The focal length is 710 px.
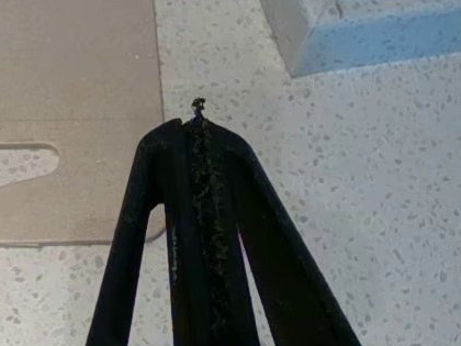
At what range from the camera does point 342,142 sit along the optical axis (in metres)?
0.348

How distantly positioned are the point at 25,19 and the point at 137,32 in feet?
0.185

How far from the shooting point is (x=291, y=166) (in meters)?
0.338

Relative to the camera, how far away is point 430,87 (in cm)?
36.9

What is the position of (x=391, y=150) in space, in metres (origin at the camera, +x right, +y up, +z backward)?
(0.073, 0.011, -0.350)

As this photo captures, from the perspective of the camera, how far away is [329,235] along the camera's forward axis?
1.068 ft

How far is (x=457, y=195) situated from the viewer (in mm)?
345

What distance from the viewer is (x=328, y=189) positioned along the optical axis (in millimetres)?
336

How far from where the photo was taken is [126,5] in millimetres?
360

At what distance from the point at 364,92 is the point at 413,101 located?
24 mm

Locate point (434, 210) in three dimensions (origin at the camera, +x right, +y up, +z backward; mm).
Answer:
(90, -17, -340)

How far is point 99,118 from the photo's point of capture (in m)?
0.329

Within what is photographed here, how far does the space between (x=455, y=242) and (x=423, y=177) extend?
3.3 centimetres

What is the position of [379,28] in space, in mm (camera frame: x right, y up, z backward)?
(66, 67, -342)

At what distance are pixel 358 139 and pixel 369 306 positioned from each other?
0.080m

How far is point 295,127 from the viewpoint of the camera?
1.138 ft

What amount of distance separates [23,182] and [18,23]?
0.088m
